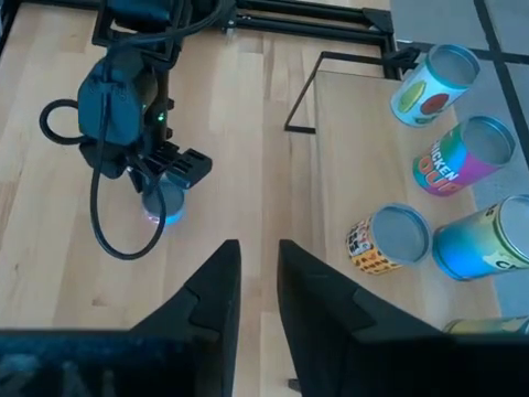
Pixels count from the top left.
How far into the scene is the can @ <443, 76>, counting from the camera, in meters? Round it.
0.41 m
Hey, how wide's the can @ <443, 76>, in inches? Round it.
2 in
